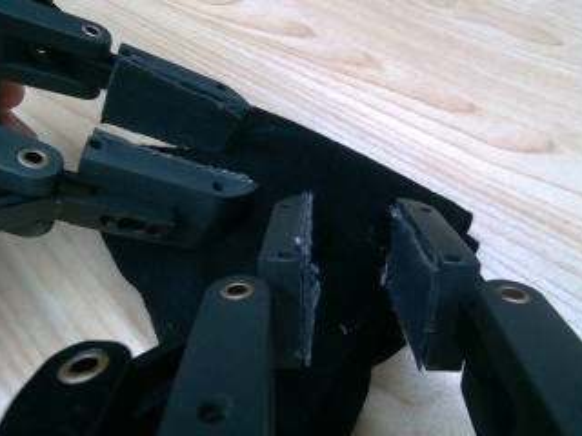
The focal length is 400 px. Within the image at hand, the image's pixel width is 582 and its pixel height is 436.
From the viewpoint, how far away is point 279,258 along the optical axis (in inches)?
2.64

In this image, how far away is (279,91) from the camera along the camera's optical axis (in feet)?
0.565

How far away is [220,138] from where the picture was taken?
12.4cm

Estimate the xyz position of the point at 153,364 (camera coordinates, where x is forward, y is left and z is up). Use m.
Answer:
(0.062, 0.021, -0.023)

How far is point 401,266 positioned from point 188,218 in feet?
0.169

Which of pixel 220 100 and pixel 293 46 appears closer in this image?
pixel 220 100

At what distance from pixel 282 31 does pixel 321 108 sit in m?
0.054

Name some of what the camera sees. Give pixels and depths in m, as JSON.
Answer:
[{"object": "cloth", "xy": [344, 178], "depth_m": 0.111}]

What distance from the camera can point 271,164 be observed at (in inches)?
4.73

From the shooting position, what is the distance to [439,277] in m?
0.065

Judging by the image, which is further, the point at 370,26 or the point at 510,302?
the point at 370,26

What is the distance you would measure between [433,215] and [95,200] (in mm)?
79

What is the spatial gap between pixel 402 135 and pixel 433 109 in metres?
0.019

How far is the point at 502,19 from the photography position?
0.179m

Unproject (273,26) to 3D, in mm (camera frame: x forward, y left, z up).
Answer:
(194, 8, 94)

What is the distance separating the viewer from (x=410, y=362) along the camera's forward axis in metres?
0.112

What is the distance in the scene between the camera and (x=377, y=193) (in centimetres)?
10.7

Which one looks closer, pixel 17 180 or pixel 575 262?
pixel 17 180
